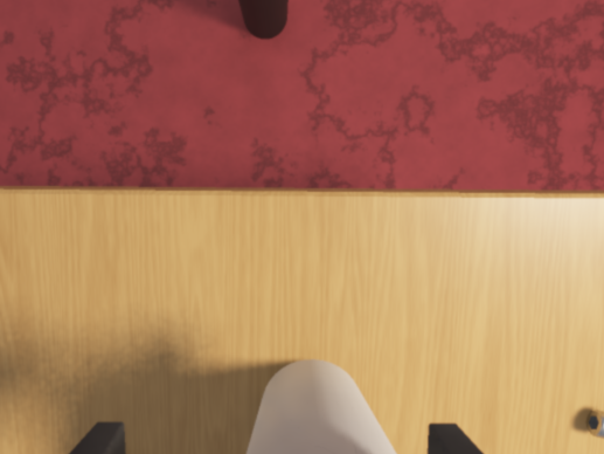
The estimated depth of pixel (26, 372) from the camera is 240 millimeters.
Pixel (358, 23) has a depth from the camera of 1055 millimeters.
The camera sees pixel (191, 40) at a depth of 1044 millimeters.
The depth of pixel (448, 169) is 1103 millimeters.
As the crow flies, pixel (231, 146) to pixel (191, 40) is 231 millimeters.
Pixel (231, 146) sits 1077 millimeters from the camera.
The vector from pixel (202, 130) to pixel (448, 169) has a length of 525 millimeters.
